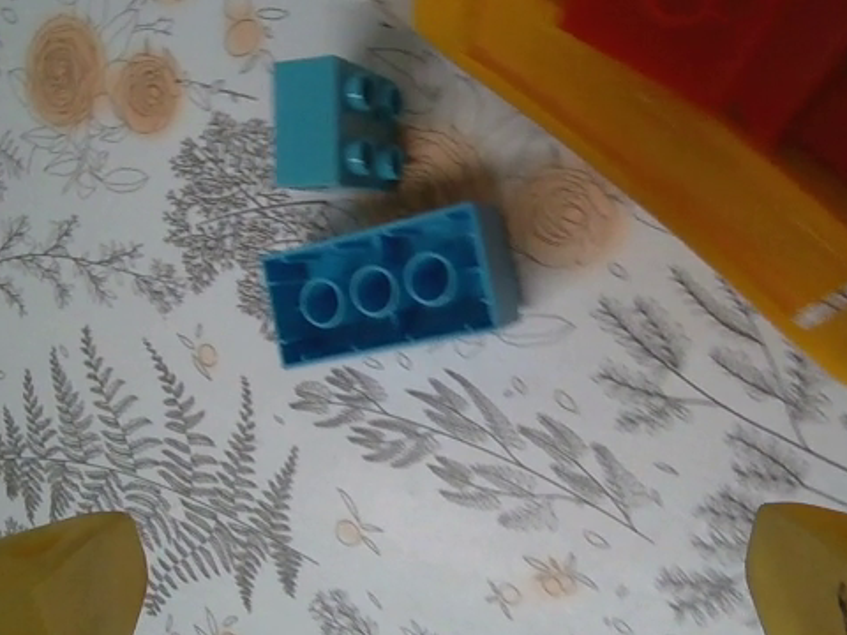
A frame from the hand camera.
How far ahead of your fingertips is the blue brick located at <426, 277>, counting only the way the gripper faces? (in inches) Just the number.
3

